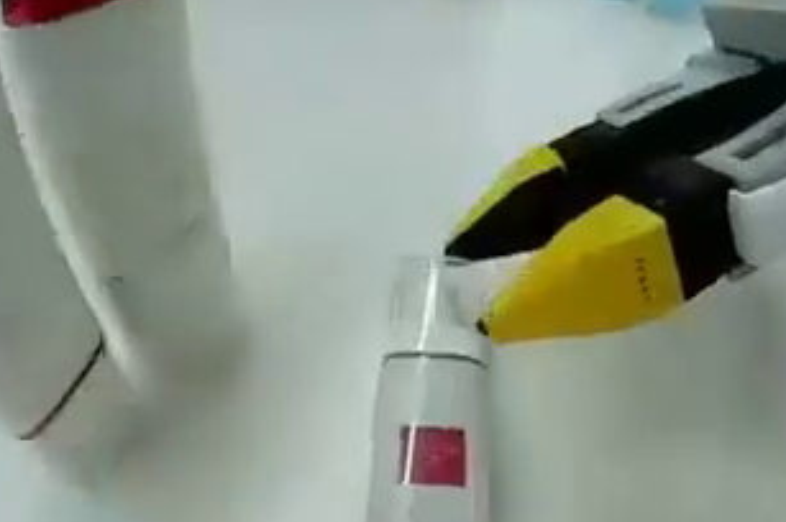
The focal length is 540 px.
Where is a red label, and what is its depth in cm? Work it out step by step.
Pixel: (431, 449)
Endpoints: (400, 456), (464, 456)
Size in the image = 464 - 400 = 64 px
Real size ≈ 1.4 cm
Distance = focal length · real size / size in the image = 540 · 1.4 / 64 = 11.8 cm
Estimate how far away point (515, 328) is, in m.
0.110
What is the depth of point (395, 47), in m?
0.375
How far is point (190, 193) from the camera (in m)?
0.133
